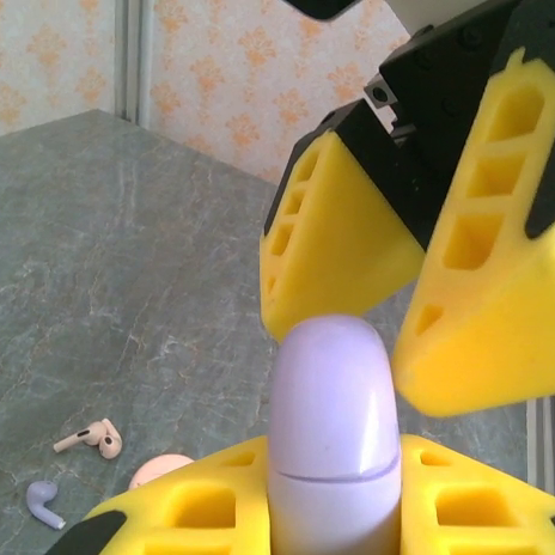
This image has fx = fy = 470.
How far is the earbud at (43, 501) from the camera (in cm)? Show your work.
Real size ≈ 2.7 cm
Opposite edges: (38, 481), (49, 525)
Size in pixels = √((49 − 38)² + (525 − 481)²) = 45 px
Distance from the camera = focal length × real size / size in pixels = 470 × 2.7 / 45 = 28.2 cm
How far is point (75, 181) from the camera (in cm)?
56.1
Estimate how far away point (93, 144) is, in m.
0.642
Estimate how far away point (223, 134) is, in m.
0.754
